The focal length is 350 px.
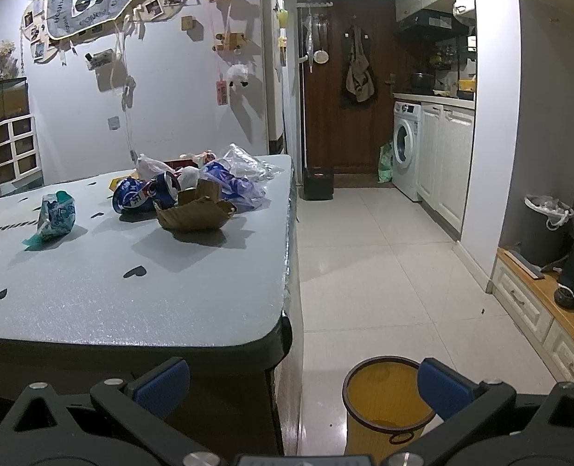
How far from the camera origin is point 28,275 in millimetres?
359

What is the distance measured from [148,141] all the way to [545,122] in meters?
1.722

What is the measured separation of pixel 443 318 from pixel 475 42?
145.8cm

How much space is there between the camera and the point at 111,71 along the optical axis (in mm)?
1247

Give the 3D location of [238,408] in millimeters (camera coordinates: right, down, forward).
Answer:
(-45, 155, 279)

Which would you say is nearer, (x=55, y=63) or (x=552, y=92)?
(x=552, y=92)

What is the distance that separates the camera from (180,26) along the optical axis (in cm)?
118.1

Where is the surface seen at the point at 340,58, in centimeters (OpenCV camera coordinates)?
(49.4, -173.9, 307.4)

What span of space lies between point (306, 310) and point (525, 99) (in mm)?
1363

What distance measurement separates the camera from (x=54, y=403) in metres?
0.067

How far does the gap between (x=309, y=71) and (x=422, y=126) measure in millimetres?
1272

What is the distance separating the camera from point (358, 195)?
295.7 cm

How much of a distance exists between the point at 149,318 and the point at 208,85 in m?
1.236

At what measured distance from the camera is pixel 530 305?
3.768ft

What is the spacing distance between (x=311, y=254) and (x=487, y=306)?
1012mm

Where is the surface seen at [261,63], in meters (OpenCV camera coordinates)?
(-0.105, -0.673, 1.252)

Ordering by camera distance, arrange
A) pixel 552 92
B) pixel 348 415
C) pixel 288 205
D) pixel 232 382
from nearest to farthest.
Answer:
pixel 232 382 → pixel 288 205 → pixel 348 415 → pixel 552 92

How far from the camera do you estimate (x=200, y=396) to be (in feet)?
0.900

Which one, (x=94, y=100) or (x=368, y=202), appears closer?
(x=94, y=100)

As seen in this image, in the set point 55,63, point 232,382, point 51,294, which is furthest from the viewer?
point 55,63

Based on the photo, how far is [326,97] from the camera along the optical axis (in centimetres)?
322.0

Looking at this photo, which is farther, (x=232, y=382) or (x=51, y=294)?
(x=51, y=294)

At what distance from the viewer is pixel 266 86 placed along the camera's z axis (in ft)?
4.257
